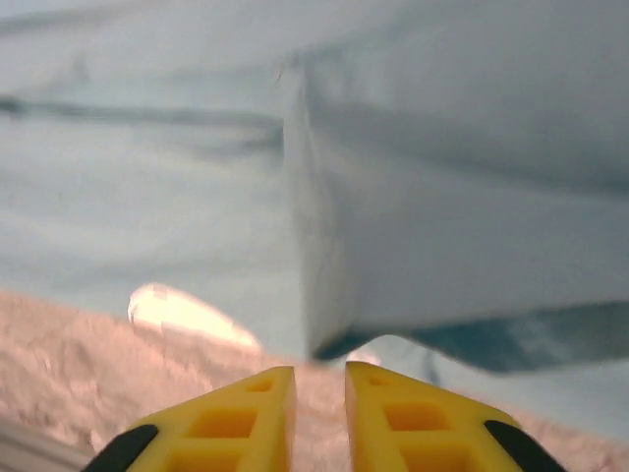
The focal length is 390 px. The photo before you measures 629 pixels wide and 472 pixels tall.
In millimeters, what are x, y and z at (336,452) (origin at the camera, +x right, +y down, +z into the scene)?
(10, 108, 190)

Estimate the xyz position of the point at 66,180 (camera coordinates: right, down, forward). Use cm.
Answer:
(-13.3, -3.0, 20.3)

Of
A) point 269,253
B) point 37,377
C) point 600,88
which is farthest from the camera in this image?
point 37,377

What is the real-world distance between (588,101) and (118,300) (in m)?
0.232

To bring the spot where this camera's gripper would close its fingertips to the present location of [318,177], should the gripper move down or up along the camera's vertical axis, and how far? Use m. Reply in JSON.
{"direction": "up", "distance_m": 0.057}

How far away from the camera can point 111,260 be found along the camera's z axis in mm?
208

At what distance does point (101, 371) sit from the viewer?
9.24 inches

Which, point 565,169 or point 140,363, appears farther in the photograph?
point 140,363

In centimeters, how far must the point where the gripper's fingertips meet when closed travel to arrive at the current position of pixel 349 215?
6.5

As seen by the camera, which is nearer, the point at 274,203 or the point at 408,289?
the point at 408,289

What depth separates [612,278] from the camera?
0.124 metres

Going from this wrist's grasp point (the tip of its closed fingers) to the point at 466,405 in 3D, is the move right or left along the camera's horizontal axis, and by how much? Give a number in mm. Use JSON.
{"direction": "right", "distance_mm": 26}

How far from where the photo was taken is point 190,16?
156 millimetres

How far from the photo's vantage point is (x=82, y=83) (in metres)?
0.181

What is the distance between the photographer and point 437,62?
12.9cm

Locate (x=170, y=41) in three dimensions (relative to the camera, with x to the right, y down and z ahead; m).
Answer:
(-0.061, -0.082, 0.161)

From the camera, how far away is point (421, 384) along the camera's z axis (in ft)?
0.252

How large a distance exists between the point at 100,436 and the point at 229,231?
0.185 meters

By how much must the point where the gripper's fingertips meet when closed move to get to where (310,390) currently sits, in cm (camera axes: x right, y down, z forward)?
(-0.4, 4.0, 9.3)

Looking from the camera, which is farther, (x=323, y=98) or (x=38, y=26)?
(x=38, y=26)

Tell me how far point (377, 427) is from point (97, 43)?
19.5cm

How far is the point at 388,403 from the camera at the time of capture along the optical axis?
0.234 feet

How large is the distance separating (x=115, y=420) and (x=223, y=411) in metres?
0.220

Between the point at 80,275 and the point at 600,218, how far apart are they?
0.815ft

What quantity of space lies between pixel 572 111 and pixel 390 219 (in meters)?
0.066

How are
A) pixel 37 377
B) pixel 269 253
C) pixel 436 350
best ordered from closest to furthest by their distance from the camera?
pixel 436 350, pixel 269 253, pixel 37 377

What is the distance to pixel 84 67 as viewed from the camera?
0.586 feet
